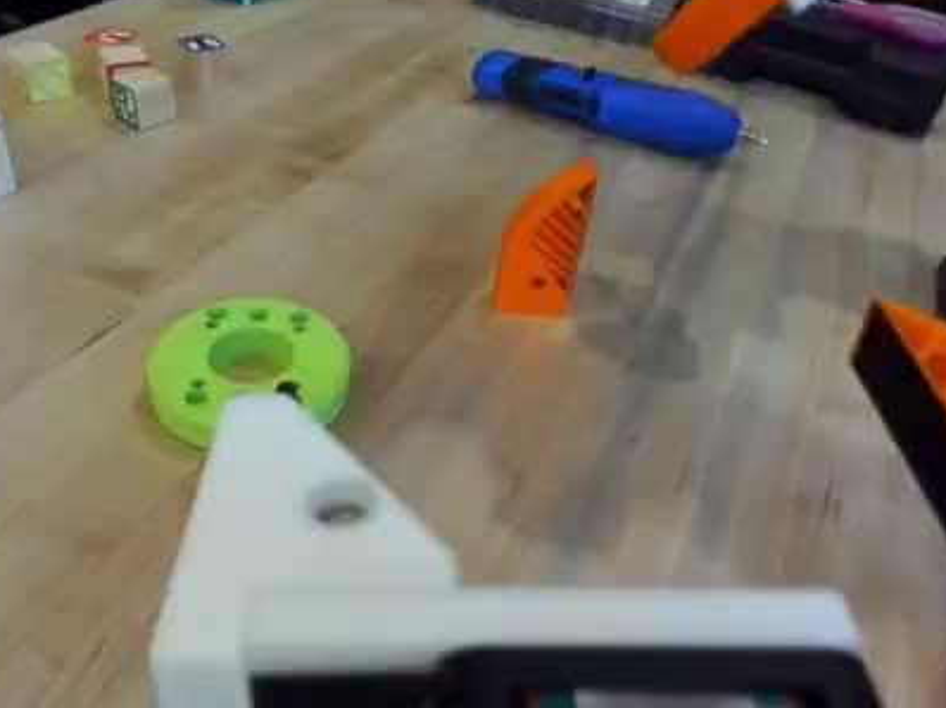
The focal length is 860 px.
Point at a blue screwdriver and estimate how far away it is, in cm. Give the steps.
Location: (678, 122)
Endpoints: (473, 70), (761, 142)
Apparent size = √((761 - 473)² + (142 - 70)²) = 297 px
Real size ≈ 23.5 cm
Distance from the camera = focal length · real size / apparent size = 860 · 23.5 / 297 = 68.0 cm
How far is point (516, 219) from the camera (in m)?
0.45
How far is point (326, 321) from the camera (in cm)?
41.2
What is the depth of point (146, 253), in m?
0.47
